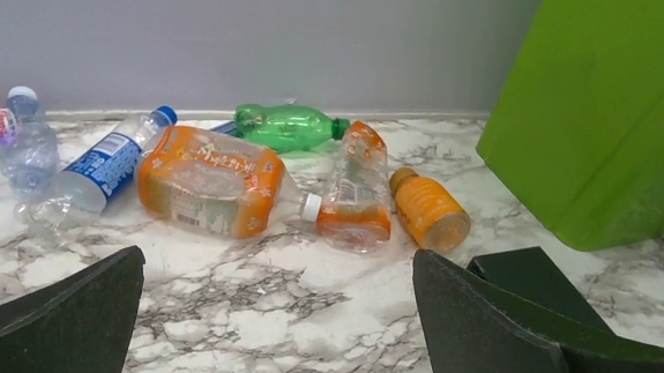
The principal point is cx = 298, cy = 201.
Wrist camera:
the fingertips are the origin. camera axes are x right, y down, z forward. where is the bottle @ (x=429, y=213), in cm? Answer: (15.3, -0.6, 35.6)
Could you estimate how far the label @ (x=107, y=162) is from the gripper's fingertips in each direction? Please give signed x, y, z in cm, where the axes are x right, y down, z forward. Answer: (-19.6, -6.1, 33.0)
